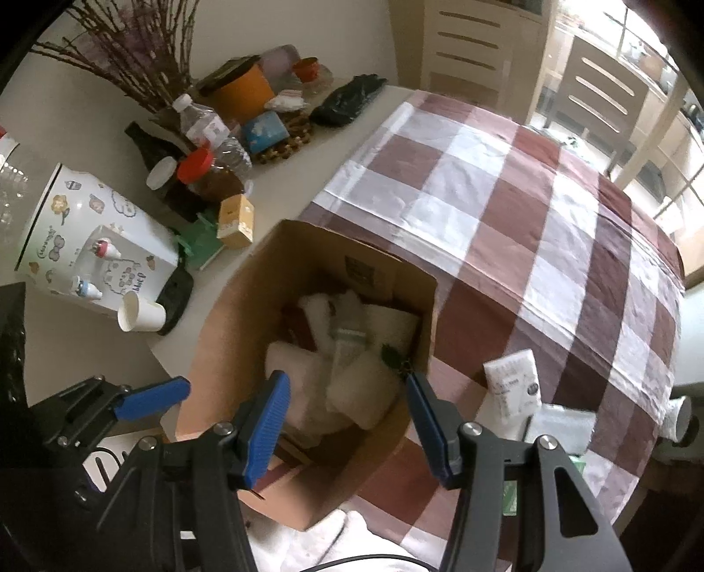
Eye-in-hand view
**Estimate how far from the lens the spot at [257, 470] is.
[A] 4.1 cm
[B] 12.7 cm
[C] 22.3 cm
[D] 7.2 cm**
D

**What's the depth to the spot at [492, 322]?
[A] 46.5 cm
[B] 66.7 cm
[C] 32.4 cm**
C

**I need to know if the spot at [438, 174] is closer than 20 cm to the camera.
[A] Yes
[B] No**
B

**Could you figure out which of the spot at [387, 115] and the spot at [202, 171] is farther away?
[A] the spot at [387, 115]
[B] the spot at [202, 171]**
A

